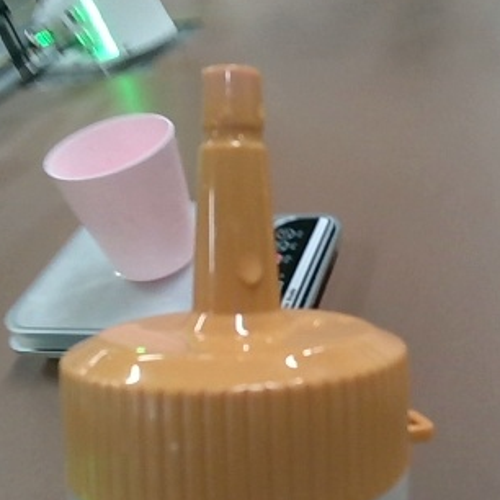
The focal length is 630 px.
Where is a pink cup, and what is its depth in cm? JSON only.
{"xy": [118, 174], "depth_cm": 34.1}
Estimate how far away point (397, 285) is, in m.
0.41
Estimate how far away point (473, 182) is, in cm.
47.9
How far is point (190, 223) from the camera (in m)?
0.40
